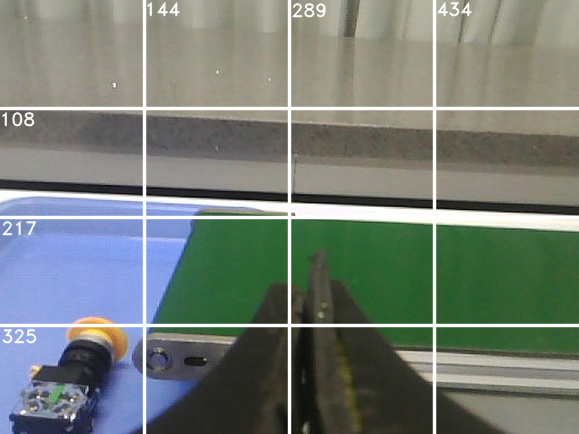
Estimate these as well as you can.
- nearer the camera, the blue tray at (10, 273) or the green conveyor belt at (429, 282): The green conveyor belt
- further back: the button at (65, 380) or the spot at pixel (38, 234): The spot at pixel (38, 234)
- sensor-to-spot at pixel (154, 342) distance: 30.0 cm
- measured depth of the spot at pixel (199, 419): 7.0 cm
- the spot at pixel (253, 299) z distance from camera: 34.0 cm
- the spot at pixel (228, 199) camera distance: 62.4 cm
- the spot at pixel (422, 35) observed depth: 111.4 cm
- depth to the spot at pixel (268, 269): 37.1 cm
